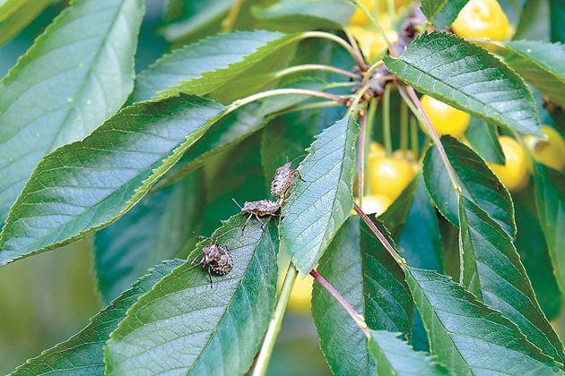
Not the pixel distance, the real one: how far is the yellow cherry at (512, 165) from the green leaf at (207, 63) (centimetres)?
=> 13.6cm
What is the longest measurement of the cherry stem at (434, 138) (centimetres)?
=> 4.4cm
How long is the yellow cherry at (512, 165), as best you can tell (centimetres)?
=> 2.3cm
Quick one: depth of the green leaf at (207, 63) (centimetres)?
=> 45.2cm
